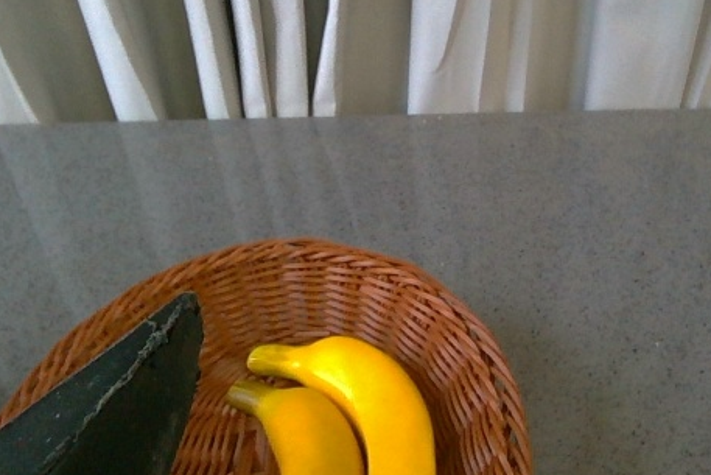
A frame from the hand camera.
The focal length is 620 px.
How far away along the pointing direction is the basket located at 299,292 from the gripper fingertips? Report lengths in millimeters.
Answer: roughly 215 mm
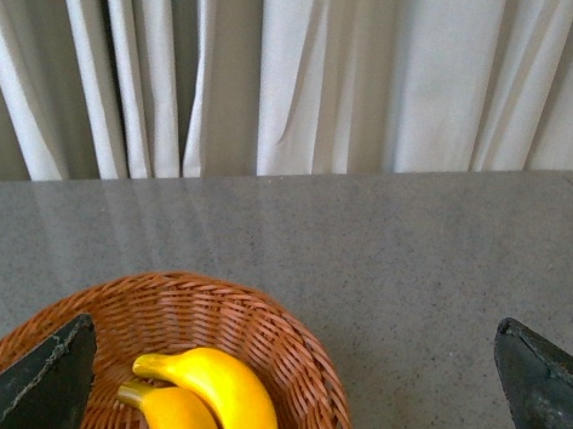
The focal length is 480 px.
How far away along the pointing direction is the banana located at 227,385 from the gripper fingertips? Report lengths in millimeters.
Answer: roughly 142 mm
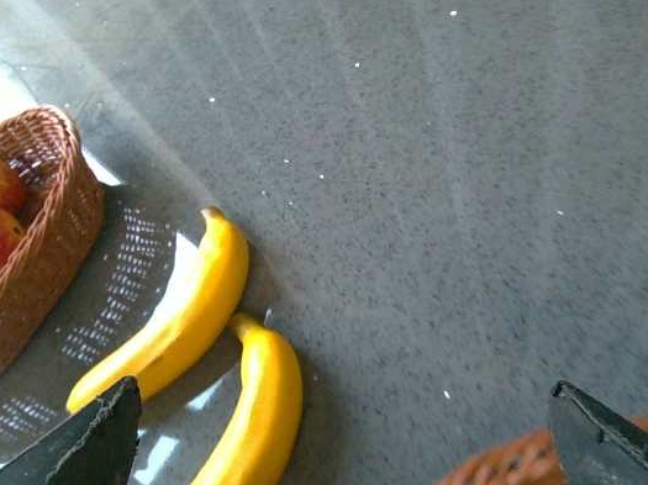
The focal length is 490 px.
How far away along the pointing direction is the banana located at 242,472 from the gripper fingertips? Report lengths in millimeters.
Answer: roughly 105 mm
